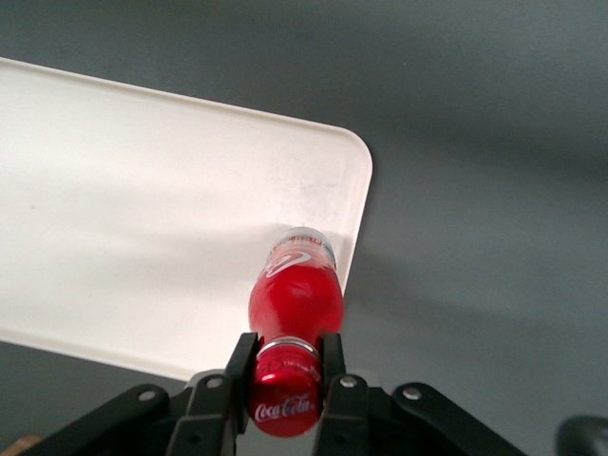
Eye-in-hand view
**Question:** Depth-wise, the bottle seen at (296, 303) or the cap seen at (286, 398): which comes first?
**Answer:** The cap, it seems.

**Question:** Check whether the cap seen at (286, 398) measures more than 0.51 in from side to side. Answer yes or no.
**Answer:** yes

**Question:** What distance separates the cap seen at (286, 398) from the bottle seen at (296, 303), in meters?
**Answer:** Around 0.050 m.

